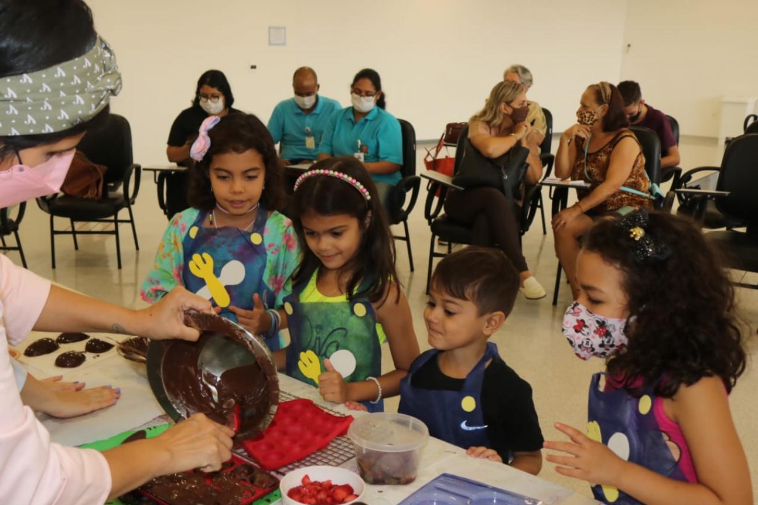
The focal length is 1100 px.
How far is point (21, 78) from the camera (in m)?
1.275
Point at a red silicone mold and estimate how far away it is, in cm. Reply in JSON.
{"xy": [212, 490], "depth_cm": 161.8}
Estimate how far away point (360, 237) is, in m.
2.177
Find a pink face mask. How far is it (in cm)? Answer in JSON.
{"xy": [19, 182], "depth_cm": 140.7}
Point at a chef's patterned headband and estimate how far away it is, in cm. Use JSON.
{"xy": [28, 98], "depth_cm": 128.7}
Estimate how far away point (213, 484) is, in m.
1.638
